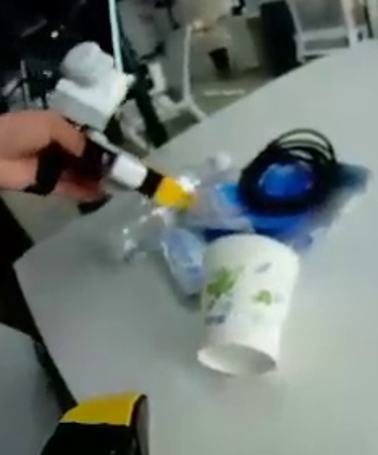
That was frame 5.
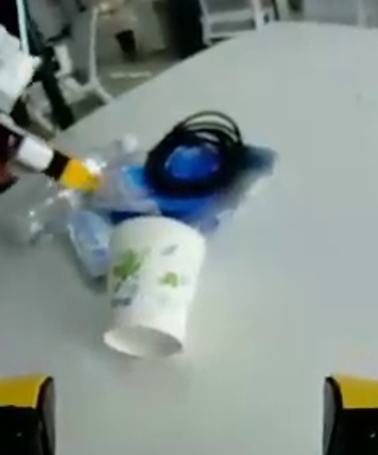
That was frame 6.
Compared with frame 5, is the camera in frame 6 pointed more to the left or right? right
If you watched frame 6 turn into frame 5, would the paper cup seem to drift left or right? right
